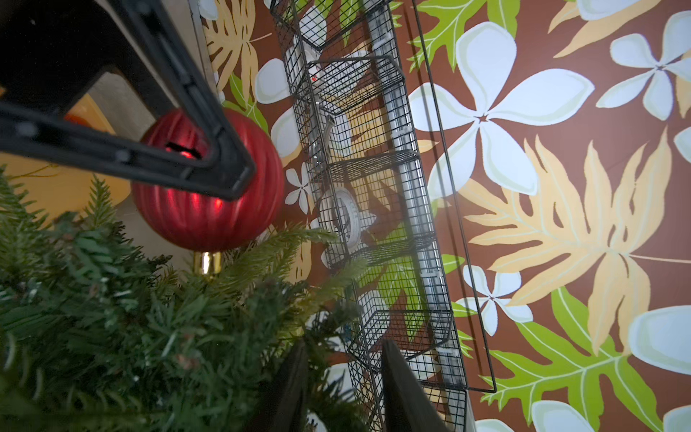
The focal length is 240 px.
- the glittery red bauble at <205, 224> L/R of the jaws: left
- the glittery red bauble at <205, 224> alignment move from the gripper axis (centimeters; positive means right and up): (-5.1, 4.6)
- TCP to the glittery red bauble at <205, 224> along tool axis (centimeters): 1.4
